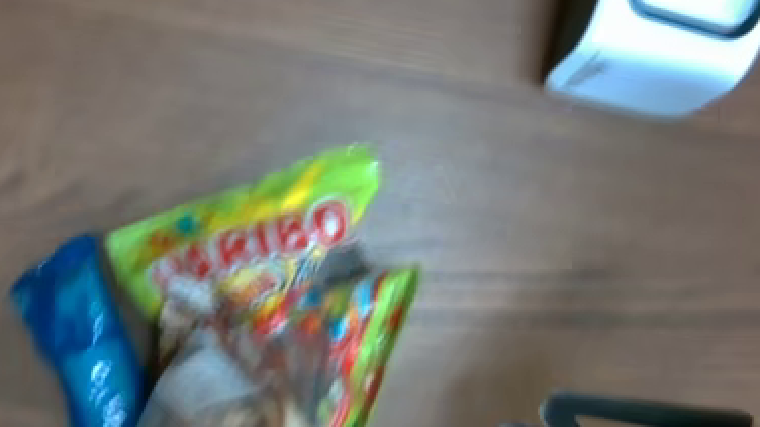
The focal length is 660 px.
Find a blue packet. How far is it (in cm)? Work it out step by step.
Pixel: (63, 300)
Opposite edges: (59, 379), (131, 348)
Apparent size = √((131 - 59)² + (379 - 348)²) = 78 px
Real size ≈ 3.7 cm
Distance = focal length × real size / apparent size = 660 × 3.7 / 78 = 31.3 cm
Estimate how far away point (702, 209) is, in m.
0.393
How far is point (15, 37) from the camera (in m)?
0.342
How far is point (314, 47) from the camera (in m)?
0.361
